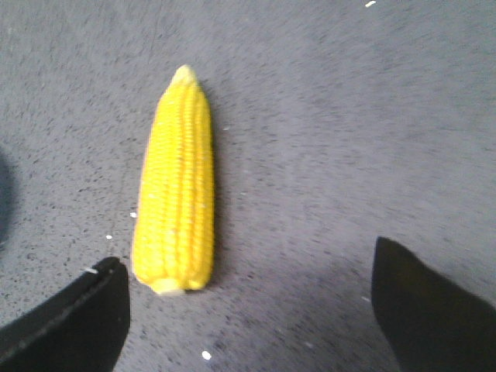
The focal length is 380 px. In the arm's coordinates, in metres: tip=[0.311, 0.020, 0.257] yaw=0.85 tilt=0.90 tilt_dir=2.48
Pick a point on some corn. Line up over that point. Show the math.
Corn: at (173, 244)
Where the gripper would land: (273, 345)
Offset right in the image ≈ -0.054 m
Offset up in the image ≈ 0.049 m
Image right, in the arm's axes = (cos(yaw), sin(yaw)) = (cos(0.85), sin(0.85)) = (0.660, 0.751)
Image up, in the arm's axes = (-sin(yaw), cos(yaw)) = (-0.751, 0.660)
Move = offset right × image right + offset up × image up = -0.054 × (0.660, 0.751) + 0.049 × (-0.751, 0.660) = (-0.072, -0.008) m
Goal = tip + move = (0.311, 0.020) + (-0.072, -0.008) = (0.239, 0.012) m
Length of the move = √((-0.072)² + (-0.008)²) = 0.072 m
Lined up already (within 0.02 m)? 0.072 ≥ 0.02, so no
